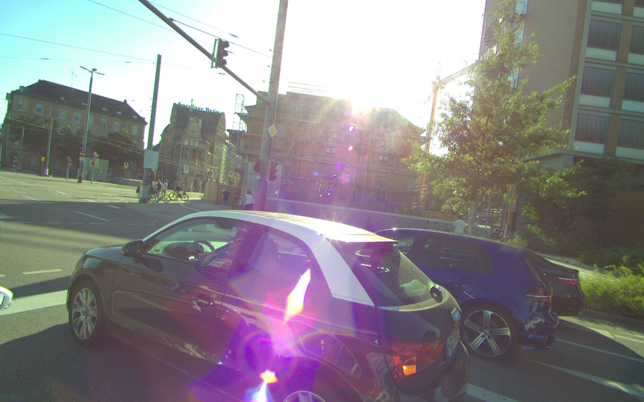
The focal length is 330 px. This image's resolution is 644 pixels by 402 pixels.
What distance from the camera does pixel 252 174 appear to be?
96.5ft

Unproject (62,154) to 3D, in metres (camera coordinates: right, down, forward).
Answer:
(-55.37, -11.35, 70.28)

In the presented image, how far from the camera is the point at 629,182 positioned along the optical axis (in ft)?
69.8

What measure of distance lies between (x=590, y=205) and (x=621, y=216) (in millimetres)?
5572

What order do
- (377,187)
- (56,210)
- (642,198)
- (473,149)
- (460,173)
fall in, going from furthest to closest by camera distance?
(377,187) > (642,198) > (56,210) > (460,173) > (473,149)

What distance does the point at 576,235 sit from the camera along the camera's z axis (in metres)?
22.3

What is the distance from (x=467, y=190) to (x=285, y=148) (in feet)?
98.8

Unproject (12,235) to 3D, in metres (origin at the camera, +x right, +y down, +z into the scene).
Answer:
(-7.26, 0.57, 7.73)

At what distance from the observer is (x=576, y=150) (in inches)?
304

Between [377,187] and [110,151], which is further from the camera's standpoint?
[110,151]

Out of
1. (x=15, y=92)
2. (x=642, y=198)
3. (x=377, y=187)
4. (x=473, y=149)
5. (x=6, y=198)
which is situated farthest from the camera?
(x=15, y=92)

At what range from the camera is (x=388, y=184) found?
38.1m

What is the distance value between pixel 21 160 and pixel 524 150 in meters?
92.0

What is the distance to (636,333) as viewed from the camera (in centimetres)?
648

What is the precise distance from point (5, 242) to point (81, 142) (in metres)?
87.0

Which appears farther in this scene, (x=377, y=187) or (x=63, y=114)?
(x=63, y=114)

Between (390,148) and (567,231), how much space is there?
19042mm

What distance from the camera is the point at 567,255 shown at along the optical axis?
2211cm

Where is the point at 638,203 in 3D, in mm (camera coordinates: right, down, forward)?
(22344, -427, 23500)

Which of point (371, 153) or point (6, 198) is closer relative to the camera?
point (6, 198)

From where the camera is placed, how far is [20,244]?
6.86m

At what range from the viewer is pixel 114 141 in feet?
237

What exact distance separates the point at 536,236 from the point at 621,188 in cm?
562
